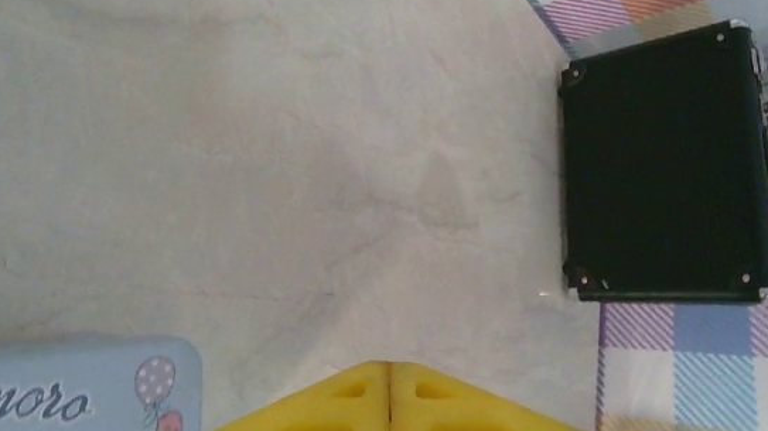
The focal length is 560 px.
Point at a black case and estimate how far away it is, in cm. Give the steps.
Position in the image: (669, 139)
Edge pixels: (669, 37), (677, 300)
Size in the image = √((677 - 669)² + (300 - 37)²) = 263 px
Physical size ≈ 29.2 cm
Distance from the camera = focal length · physical size / size in the image = 560 · 29.2 / 263 = 62.2 cm
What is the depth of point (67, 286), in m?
0.255
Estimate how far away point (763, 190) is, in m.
0.540
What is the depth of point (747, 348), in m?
0.673
